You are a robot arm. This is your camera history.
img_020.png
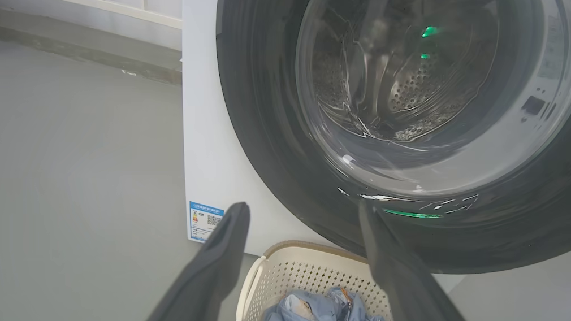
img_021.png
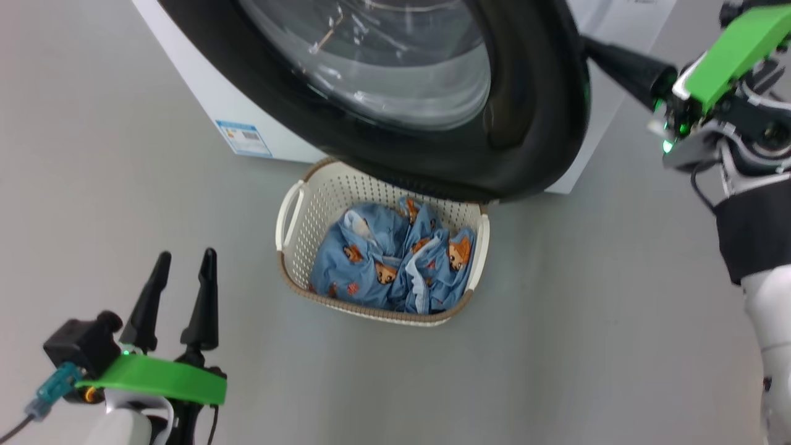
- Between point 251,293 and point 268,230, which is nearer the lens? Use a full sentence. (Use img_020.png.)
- Of point 268,230 and point 251,293, the shallower in depth is point 251,293.
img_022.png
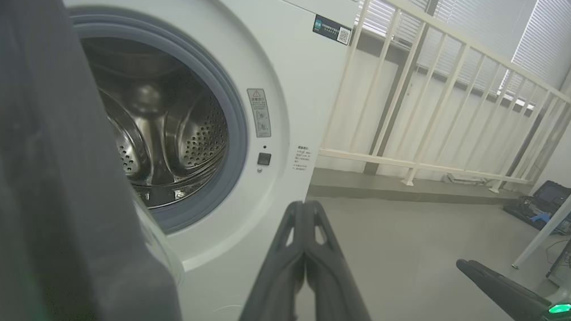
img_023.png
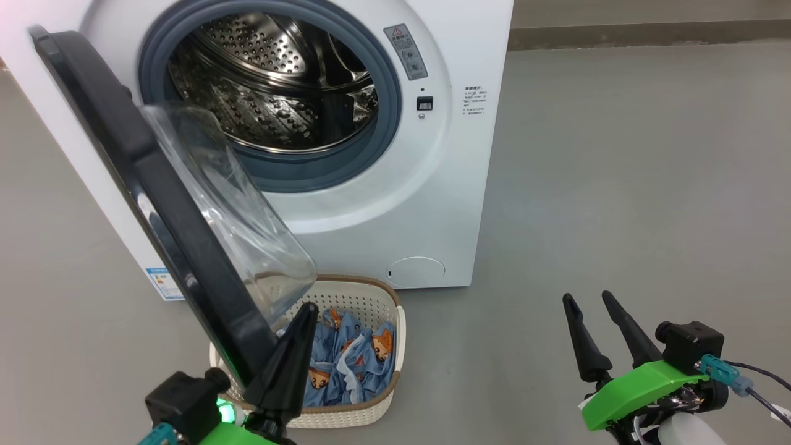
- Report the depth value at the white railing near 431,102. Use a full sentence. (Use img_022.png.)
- The camera sees the white railing near 431,102 at a depth of 1495 millimetres.
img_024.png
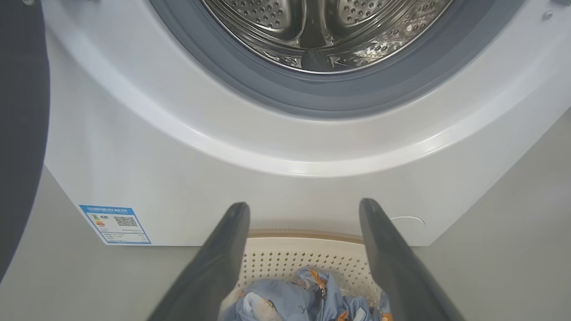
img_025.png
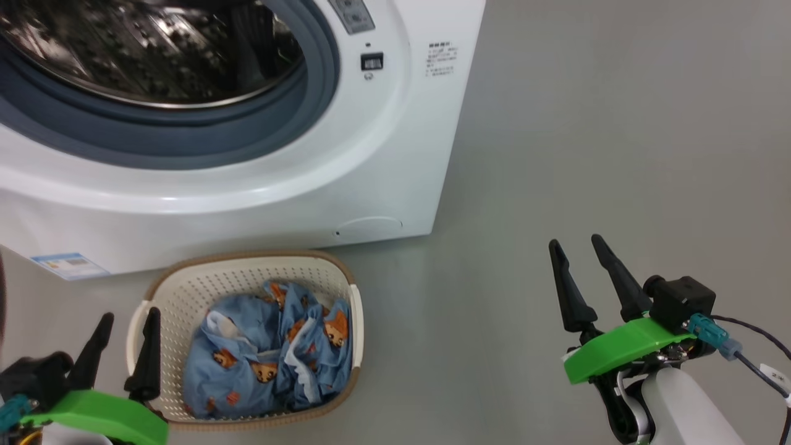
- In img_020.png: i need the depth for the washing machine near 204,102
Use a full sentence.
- Relative to the camera, the washing machine near 204,102 sits at a depth of 411 millimetres.
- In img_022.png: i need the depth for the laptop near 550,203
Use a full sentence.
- Along the camera's viewing axis, the laptop near 550,203 is 1895 millimetres out.
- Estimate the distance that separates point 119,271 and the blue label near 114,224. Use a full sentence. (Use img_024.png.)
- The vector from point 119,271 to the blue label near 114,224 has a length of 97 millimetres.
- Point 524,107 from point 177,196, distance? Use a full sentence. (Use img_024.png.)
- Point 177,196 lies at a distance from point 524,107 of about 416 millimetres.
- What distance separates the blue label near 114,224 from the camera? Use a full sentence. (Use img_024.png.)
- The range from the camera to the blue label near 114,224 is 413 millimetres.
